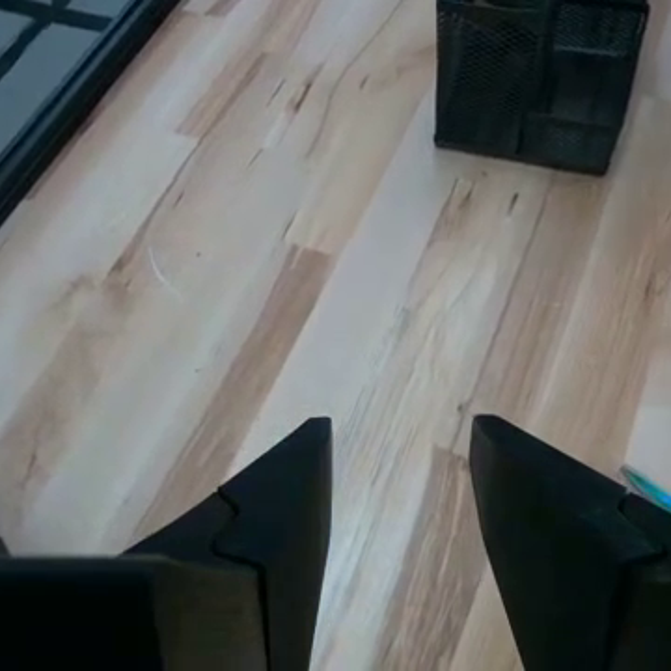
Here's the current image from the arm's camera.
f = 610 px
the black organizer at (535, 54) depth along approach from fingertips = 24 centimetres
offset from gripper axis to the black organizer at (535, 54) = 8 centimetres right and 9 centimetres up
